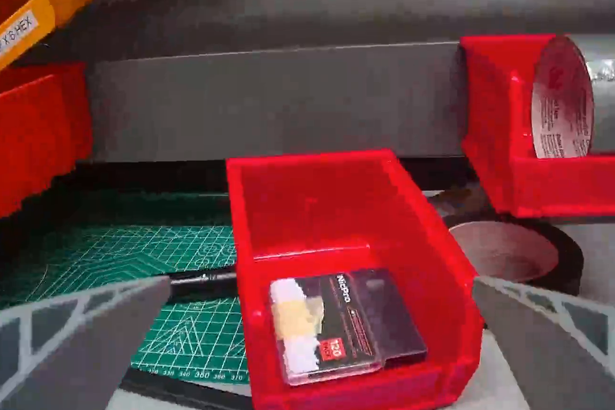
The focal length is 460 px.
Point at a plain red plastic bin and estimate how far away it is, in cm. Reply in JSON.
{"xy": [309, 214], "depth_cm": 29.9}
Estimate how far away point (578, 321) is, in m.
0.080
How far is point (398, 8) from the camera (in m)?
0.335
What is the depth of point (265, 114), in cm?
33.5
